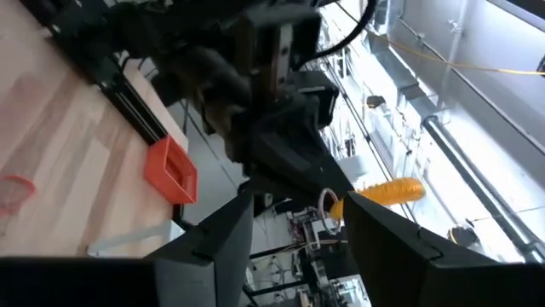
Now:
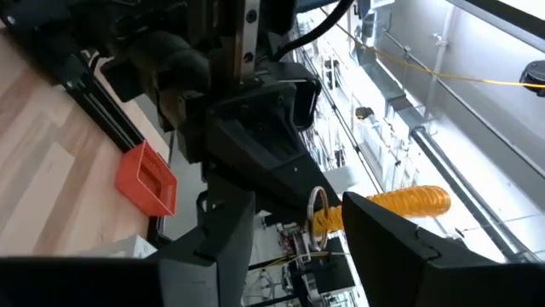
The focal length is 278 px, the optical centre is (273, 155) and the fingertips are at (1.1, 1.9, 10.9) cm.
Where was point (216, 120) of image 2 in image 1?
[260, 134]
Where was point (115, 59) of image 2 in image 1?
[160, 70]
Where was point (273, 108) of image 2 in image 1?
[302, 120]
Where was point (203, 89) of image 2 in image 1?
[244, 105]
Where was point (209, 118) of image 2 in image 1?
[253, 131]
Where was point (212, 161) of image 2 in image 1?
[253, 163]
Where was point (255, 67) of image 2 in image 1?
[285, 85]
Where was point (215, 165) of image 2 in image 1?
[255, 165]
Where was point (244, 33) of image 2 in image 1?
[279, 63]
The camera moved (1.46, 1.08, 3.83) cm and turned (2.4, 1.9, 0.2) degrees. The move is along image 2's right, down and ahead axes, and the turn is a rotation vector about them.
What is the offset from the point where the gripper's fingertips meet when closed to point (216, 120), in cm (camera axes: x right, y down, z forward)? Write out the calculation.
In image 1: (260, 134)
Lens distortion: small
With the camera's turn undone = (260, 134) rotated by (-2.4, -1.9, -0.2) degrees = (251, 146)
Disparity in x = 251 - 216 = 35 px
Pixels from centre = 251 - 273 = -22 px
Depth = (focal length * move right - pixels from centre * move ahead) / disparity = (278 * 1.46 - (-22) * 3.83) / 35 = (405.88 - (-84.26)) / 35 = 490.14 / 35 = 14.0 cm
Right of the camera = (x - centre x) * depth / focal length = (216 - 273) * 14.0 / 278 = -2.9 cm
Down from the camera = (y - centre y) * depth / focal length = (120 - 155) * 14.0 / 278 = -1.8 cm
From the fingertips = (right, down, depth) - fingertips = (-2.9, -1.8, 14.0) - (1.1, 1.9, 10.9) = (-4.0, -3.7, 3.1) cm
Is that point where the fingertips would close? no
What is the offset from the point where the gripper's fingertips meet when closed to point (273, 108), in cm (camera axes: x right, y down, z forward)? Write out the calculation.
In image 1: (302, 120)
Lens distortion: small
With the camera's turn undone = (302, 120) rotated by (-2.4, -1.9, -0.2) degrees = (293, 132)
Disparity in y = 132 - 108 = 24 px
Pixels from centre = 132 - 155 = -23 px
Depth = (focal length * move down - pixels from centre * move ahead) / disparity = (278 * 1.08 - (-23) * 3.83) / 24 = (300.24 - (-88.09)) / 24 = 388.33 / 24 = 16.2 cm
Right of the camera = (x - centre x) * depth / focal length = (273 - 273) * 16.2 / 278 = 0.0 cm
Down from the camera = (y - centre y) * depth / focal length = (108 - 155) * 16.2 / 278 = -2.7 cm
From the fingertips = (right, down, depth) - fingertips = (0.0, -2.7, 16.2) - (1.1, 1.9, 10.9) = (-1.1, -4.6, 5.3) cm
Is that point where the fingertips would close? no
